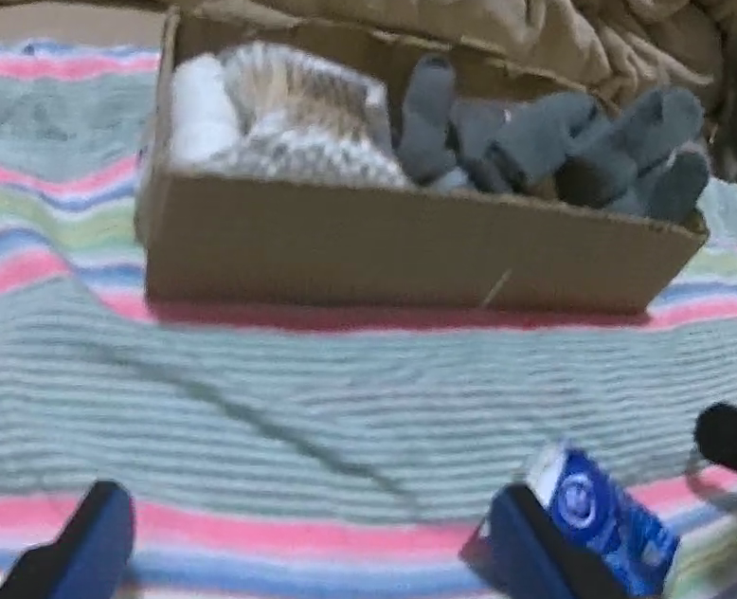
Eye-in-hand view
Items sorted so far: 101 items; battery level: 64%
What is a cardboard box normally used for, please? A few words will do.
Storing or carrying things.
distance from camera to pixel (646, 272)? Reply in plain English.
Depth: 263 mm.
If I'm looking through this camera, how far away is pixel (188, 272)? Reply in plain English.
It's 202 mm away.
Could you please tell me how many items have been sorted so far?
101 items
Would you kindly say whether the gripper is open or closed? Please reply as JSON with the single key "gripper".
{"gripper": "open"}
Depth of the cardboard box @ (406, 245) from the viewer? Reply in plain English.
The camera is 212 mm from the cardboard box @ (406, 245).
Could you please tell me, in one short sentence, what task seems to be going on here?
The gripper seems to be picking up or putting down a blue and white item on a striped cloth.
